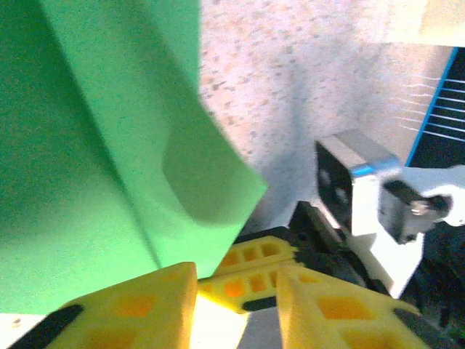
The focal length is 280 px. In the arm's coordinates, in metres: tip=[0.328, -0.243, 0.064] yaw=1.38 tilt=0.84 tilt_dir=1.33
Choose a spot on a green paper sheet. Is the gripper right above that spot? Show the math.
Green paper sheet: pixel (123, 183)
Spot straight below the gripper: (156, 220)
Gap right in the image ~ -0.007 m
Gap up in the image ~ 0.018 m
Image right, in the arm's axes = (cos(yaw), sin(yaw)) = (cos(1.38), sin(1.38)) = (0.190, 0.982)
Image up, in the arm's axes = (-sin(yaw), cos(yaw)) = (-0.982, 0.190)
Move = gap right * image right + gap up * image up = -0.007 * (0.190, 0.982) + 0.018 * (-0.982, 0.190) = (-0.019, -0.003) m
New position = tip + move = (0.328, -0.243) + (-0.019, -0.003) = (0.309, -0.246) m
Distance to move = sqrt((-0.019)**2 + (-0.003)**2) = 0.019 m
Lined up (within 0.02 m)? 0.019 < 0.02, so yes
